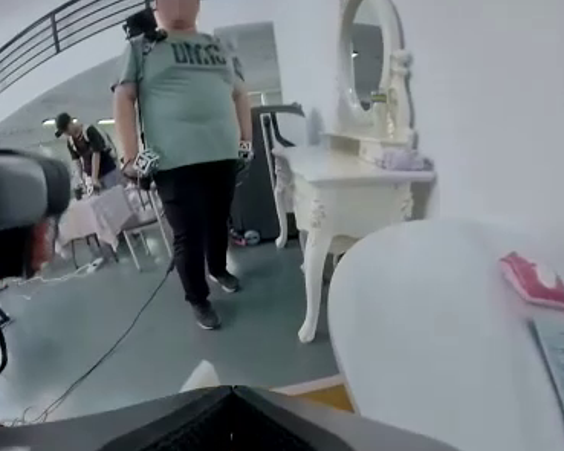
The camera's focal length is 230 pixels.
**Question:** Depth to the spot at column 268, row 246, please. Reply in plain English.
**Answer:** Approximately 190.4 cm.

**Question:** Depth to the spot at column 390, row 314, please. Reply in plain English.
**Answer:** Approximately 20.7 cm.

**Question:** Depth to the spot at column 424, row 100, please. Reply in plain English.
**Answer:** Approximately 76.5 cm.

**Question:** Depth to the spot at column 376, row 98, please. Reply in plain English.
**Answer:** Approximately 84.7 cm.

